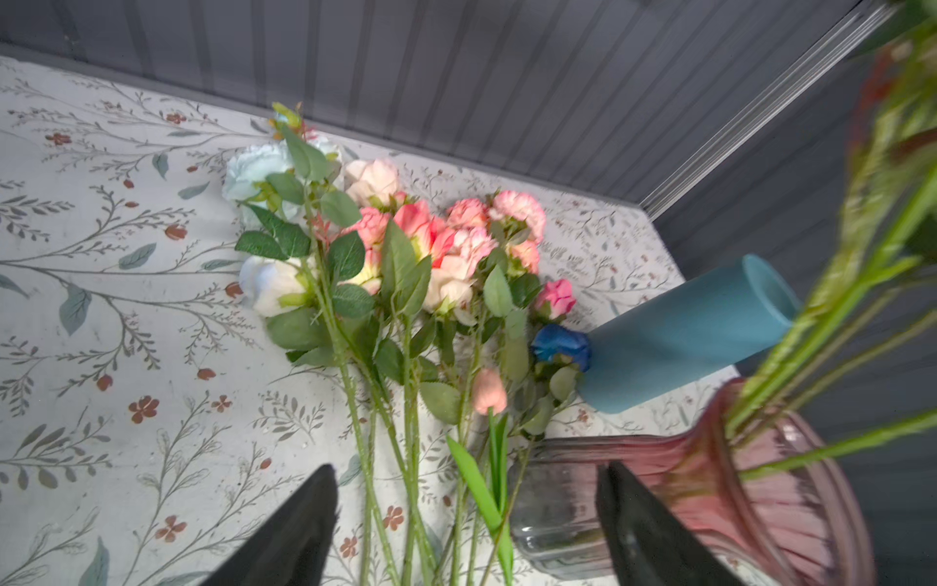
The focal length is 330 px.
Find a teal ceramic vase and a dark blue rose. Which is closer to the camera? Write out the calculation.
Teal ceramic vase: at (684, 329), depth ≈ 29.9 cm
Dark blue rose: at (560, 348), depth ≈ 35.8 cm
Compare the depths: 29.9 < 35.8
Answer: teal ceramic vase
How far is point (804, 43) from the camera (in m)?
0.542
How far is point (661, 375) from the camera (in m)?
0.334
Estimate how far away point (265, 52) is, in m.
0.393
